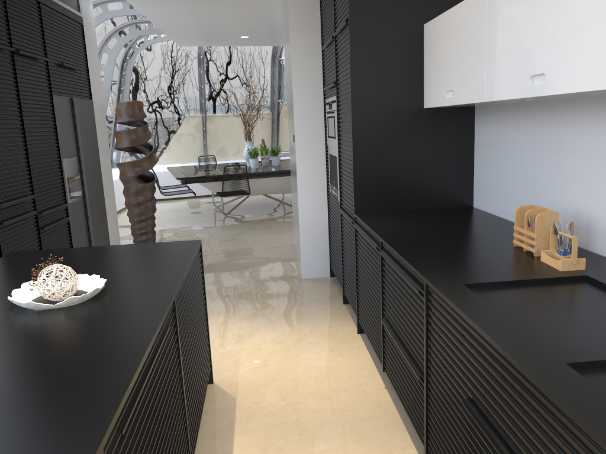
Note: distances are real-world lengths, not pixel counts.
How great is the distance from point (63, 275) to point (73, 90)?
3651mm

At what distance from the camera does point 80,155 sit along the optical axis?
506 cm

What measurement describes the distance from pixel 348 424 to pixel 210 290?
249 centimetres

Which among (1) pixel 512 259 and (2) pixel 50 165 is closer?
(1) pixel 512 259

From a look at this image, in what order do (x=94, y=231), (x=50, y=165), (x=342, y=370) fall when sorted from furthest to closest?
(x=94, y=231) > (x=50, y=165) > (x=342, y=370)

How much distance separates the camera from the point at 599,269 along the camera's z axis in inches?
79.7

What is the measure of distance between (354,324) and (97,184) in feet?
10.6

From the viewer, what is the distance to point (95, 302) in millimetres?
1912

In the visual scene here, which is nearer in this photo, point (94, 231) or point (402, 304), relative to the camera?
point (402, 304)

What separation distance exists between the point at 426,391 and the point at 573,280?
27.7 inches

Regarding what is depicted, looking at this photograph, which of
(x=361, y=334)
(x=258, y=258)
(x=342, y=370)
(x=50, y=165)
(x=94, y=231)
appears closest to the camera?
(x=342, y=370)

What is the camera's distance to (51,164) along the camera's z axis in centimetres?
442

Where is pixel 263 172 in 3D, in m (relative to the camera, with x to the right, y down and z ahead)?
(-0.62, -0.83, 8.08)

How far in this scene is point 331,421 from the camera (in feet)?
8.55

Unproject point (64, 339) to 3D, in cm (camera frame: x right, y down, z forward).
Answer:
(-72, 34, 158)

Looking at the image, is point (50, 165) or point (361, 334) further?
point (50, 165)

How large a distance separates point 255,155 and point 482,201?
5.89m

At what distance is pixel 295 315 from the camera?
160 inches

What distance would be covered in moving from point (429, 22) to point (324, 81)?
62.5 inches

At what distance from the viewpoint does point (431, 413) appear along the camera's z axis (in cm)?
209

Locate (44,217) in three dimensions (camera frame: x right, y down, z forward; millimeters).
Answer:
(-2079, -78, 4213)

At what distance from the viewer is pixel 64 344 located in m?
1.54

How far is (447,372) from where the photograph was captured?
1850 mm
